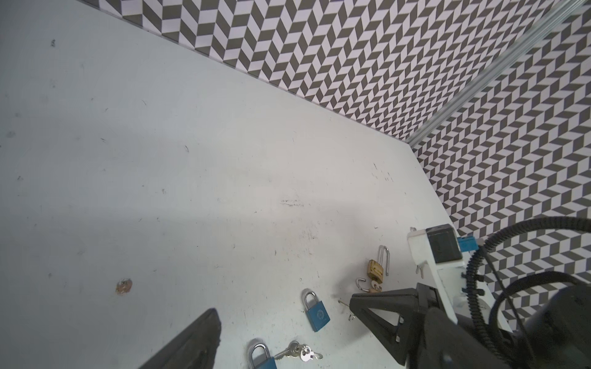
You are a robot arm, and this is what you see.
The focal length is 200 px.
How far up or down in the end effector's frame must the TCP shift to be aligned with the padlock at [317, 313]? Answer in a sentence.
You'd move 5.5 in down.

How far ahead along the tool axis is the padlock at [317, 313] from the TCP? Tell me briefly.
About 4.3 in.

